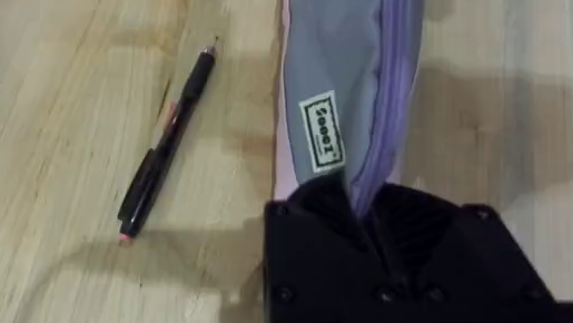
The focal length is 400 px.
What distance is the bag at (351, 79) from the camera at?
18.8 cm

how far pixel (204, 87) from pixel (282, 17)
8.0 cm

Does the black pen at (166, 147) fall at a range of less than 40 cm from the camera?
yes

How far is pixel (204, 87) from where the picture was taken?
26.4 cm

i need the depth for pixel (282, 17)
29.2 cm

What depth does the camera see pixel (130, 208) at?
22.8 cm

